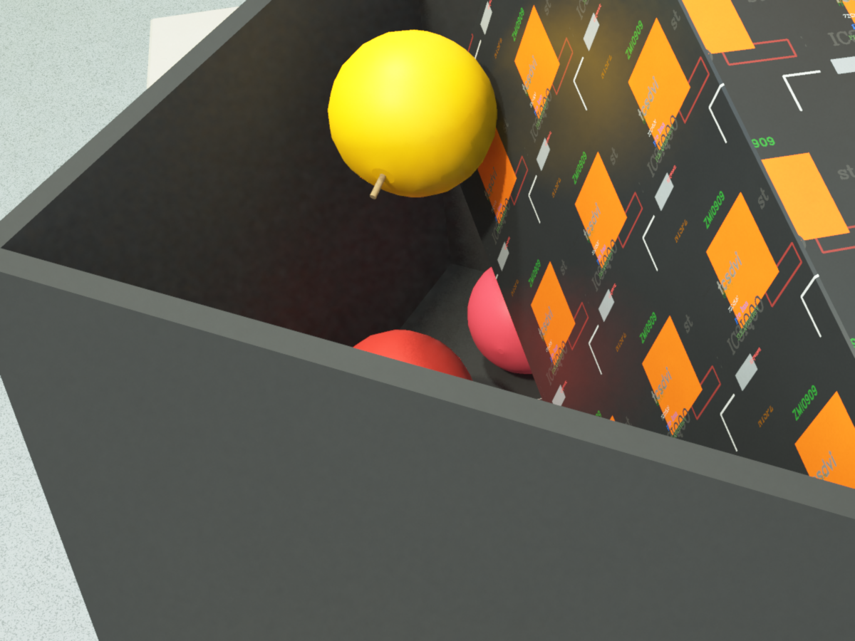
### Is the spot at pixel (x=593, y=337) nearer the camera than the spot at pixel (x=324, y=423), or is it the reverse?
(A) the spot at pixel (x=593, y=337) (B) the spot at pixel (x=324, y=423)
B

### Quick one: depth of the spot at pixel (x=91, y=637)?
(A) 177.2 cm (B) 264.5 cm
A

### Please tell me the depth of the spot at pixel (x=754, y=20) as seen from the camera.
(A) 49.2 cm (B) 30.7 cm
A

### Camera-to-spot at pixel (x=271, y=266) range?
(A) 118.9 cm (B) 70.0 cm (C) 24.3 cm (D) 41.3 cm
B

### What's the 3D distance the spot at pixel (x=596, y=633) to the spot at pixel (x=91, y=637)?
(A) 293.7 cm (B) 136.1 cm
B

